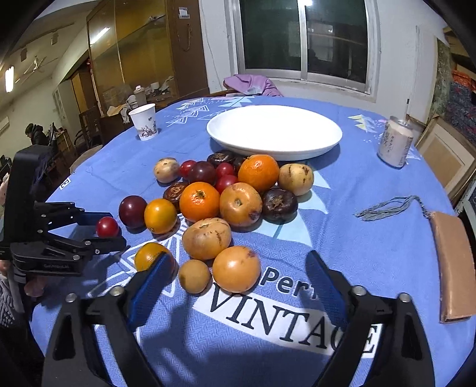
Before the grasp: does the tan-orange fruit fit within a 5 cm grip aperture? yes
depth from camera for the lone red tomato 17.7 cm
